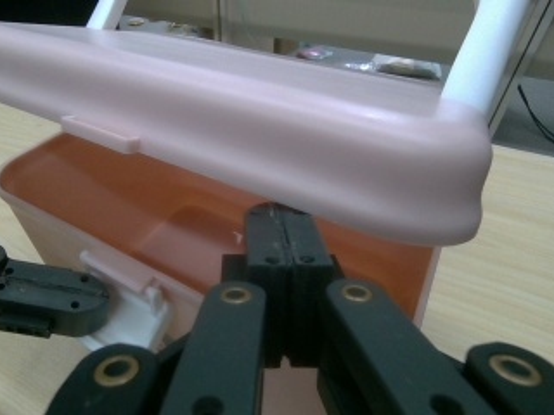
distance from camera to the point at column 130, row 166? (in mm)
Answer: It's roughly 276 mm from the lens.
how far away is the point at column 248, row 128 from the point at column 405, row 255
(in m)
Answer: They're about 0.212 m apart.
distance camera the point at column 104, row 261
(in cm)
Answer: Maybe 14.6 cm.
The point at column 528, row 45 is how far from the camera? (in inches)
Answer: It's about 51.1 in away.
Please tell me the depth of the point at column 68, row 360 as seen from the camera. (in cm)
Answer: Estimated at 24.3 cm.
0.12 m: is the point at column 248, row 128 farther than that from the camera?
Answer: nope
